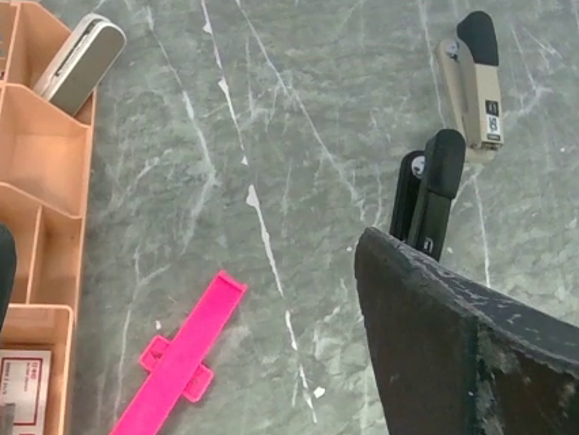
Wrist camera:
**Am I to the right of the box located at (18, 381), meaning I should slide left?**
yes

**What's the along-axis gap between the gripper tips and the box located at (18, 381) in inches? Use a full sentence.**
For the fingertips to be even with the box located at (18, 381), the arm must advance 2 inches.

